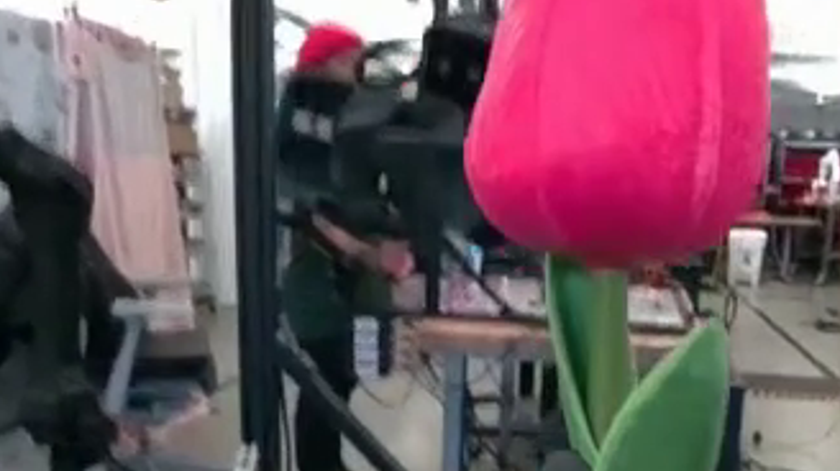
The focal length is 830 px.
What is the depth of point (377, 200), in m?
0.448
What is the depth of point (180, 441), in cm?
349.9
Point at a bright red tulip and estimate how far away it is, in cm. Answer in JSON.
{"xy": [615, 144], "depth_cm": 8.3}
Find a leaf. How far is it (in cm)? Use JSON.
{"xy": [662, 451], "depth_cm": 7.5}
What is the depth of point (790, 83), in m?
5.597
